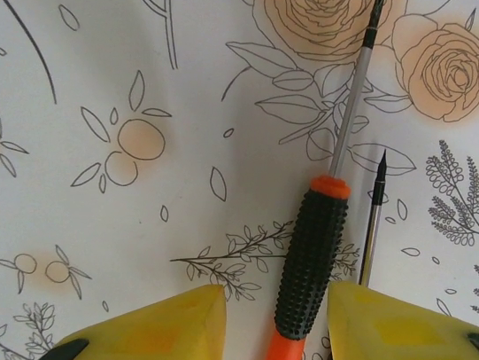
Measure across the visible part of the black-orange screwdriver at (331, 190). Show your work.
Real size ≈ 1.1 cm
Edge pixels: (310, 184), (348, 195)
Size in the image = √((348 - 310)² + (195 - 184)²) = 40 px
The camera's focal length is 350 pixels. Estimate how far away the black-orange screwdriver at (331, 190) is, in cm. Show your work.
Depth = focal length × real size / size in the image = 350 × 1.1 / 40 = 9.6 cm
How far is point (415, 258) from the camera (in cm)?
10.7
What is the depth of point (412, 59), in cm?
9.6
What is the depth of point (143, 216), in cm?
9.8
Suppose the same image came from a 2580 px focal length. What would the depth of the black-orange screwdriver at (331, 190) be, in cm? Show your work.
Depth = focal length × real size / size in the image = 2580 × 1.1 / 40 = 71.0 cm
